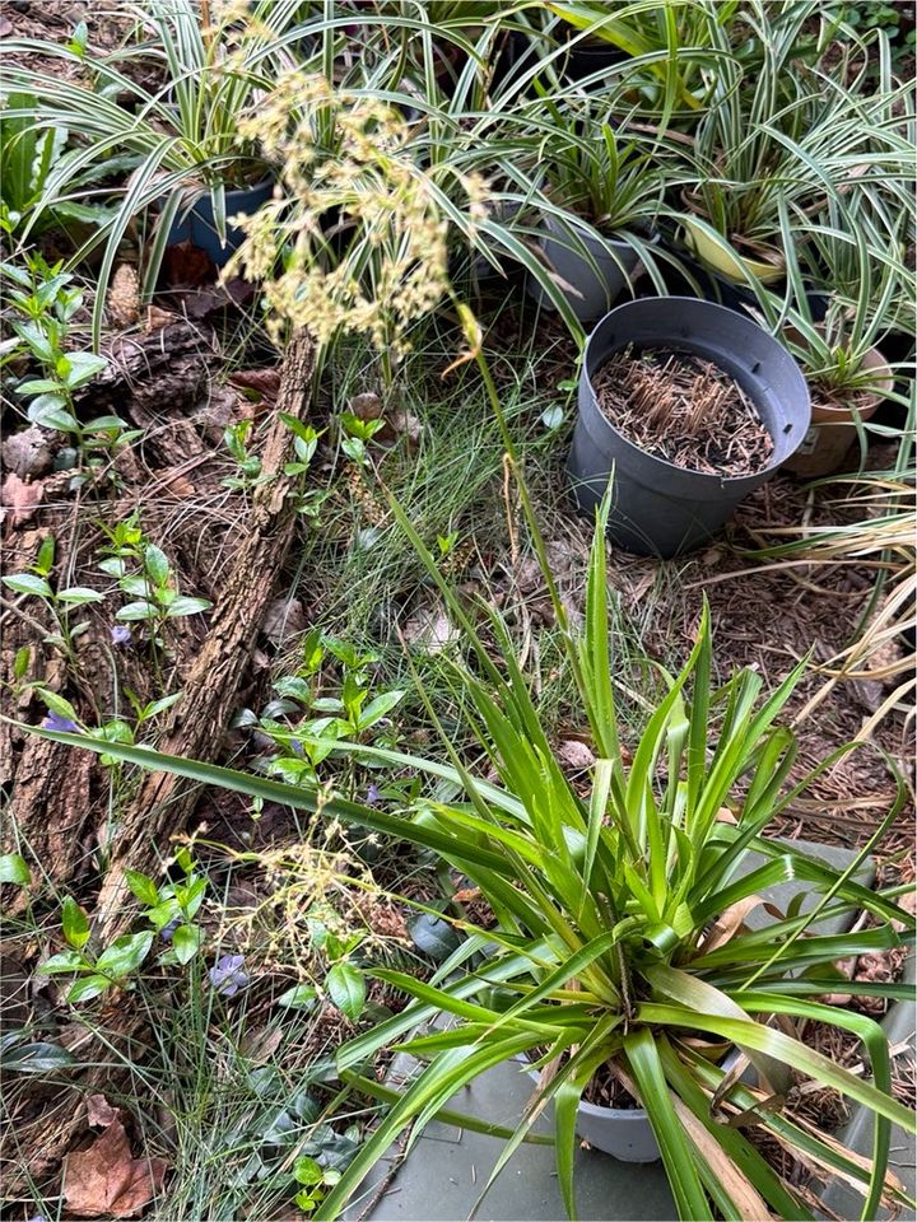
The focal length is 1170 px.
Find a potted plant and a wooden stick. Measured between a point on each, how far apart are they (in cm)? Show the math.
Potted plant: at (837, 351), depth ~ 89.3 cm
Wooden stick: at (218, 652), depth ~ 74.7 cm
Gap in the image plane ~ 49.8 cm
Depth gap = 89.3 - 74.7 = 14.6 cm
Distance = sqrt(gap in the image plane**2 + depth gap**2) = sqrt(49.8**2 + 14.6**2) = 51.9 cm
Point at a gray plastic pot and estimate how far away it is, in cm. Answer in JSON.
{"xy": [659, 483], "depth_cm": 82.4}
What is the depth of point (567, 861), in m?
0.577
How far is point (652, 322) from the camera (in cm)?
91.0
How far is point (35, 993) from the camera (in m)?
0.652
